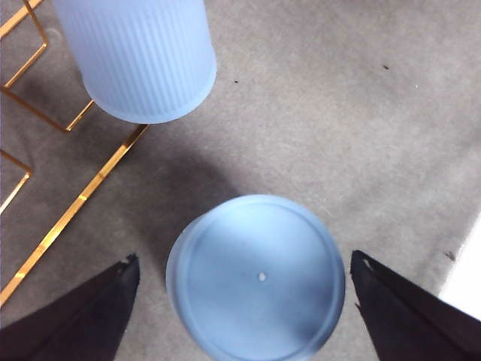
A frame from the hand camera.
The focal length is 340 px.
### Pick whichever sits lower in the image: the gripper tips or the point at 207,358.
The point at 207,358

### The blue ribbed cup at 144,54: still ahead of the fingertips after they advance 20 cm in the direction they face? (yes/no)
No

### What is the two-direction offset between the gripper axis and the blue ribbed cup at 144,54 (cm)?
Left 5.0 cm / up 7.0 cm

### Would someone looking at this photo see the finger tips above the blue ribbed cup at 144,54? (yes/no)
No

